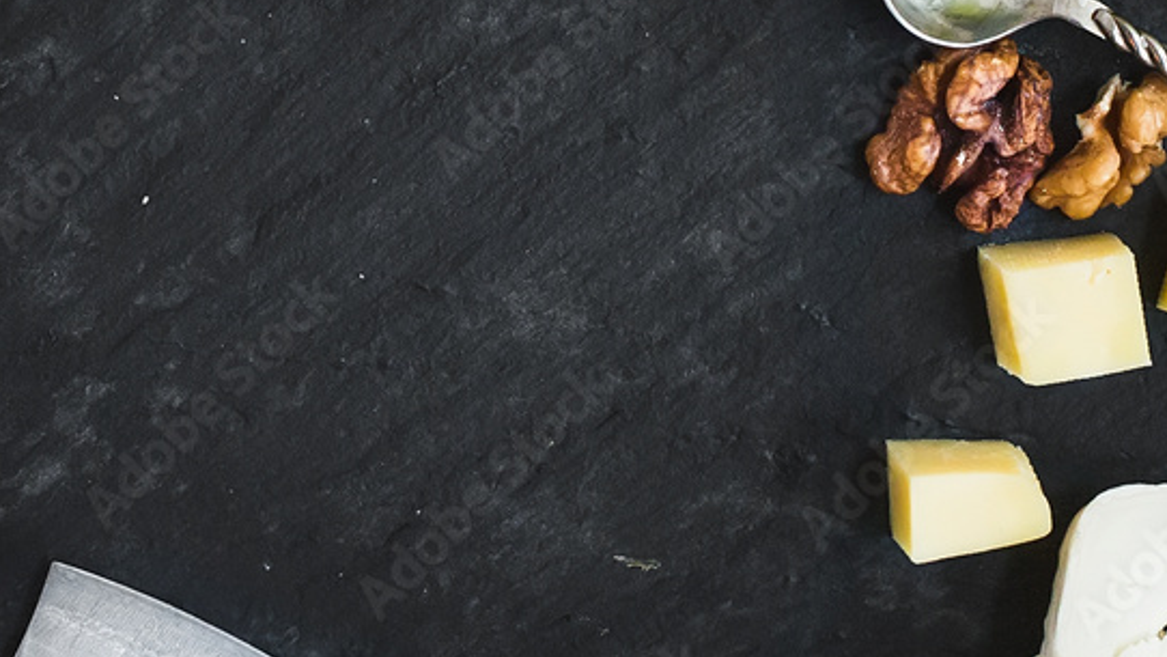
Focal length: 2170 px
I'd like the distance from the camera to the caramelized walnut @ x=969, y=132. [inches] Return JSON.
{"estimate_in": 13.0}

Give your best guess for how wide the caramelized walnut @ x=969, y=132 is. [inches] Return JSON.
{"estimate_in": 1.0}

